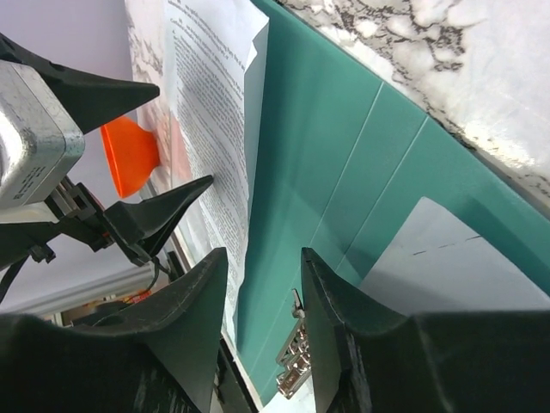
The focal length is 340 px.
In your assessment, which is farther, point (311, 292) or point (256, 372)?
point (256, 372)

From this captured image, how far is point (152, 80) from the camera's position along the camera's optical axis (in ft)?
1.235

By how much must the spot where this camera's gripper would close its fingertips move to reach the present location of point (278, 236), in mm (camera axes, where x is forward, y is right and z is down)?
(53, 7, -3)

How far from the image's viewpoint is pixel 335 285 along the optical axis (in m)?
0.096

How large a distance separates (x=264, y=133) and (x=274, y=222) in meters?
0.052

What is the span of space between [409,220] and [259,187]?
4.52 inches

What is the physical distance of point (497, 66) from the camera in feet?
0.270

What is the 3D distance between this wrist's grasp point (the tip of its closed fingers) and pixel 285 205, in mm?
44

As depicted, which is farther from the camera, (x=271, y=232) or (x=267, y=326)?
(x=267, y=326)

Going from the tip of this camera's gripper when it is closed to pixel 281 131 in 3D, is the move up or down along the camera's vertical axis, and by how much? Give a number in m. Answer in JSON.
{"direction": "up", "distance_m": 0.059}

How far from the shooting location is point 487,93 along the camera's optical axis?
0.086 m

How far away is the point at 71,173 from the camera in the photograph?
1.850ft

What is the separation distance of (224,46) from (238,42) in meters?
0.019

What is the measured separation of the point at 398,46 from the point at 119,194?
0.431 metres

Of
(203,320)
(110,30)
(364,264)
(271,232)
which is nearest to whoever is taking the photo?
(203,320)

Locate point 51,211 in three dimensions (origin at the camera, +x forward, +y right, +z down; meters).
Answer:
(0.161, -0.109, 0.001)

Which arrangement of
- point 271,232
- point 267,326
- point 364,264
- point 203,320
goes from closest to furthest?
point 203,320 < point 364,264 < point 271,232 < point 267,326

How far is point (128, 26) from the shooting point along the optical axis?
0.416 meters

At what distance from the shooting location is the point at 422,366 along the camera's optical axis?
0.032 m

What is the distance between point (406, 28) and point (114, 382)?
114 mm

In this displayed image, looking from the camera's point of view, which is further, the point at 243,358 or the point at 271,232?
the point at 243,358

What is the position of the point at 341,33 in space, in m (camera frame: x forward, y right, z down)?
(0.123, 0.024, -0.064)

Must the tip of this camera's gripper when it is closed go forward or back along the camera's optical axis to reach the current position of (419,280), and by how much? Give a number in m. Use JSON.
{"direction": "back", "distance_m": 0.039}

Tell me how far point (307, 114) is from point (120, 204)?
10.0cm

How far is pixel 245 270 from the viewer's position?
0.266m

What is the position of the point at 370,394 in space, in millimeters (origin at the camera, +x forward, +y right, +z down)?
(50, 14, 28)

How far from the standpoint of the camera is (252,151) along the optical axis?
18.2 cm
